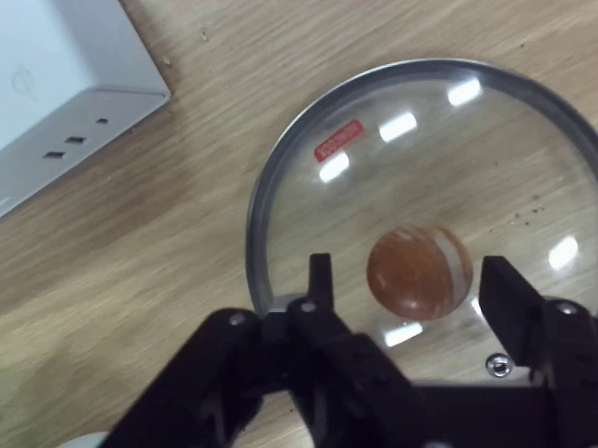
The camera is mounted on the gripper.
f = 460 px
Guess how far pixel (352,227) is from the lens. Report lengths in inches.
8.4

Work out whether pixel (22,117) or pixel (153,145) is the more distant one.
pixel (153,145)

Which has the larger depth value, pixel (420,145) or pixel (28,223)?
pixel (28,223)

Depth estimate for pixel (123,399), please. Report lengths in inches.
9.9

How far off is pixel (270,73) from whoever took this picture? Report lengths in inches.
8.7

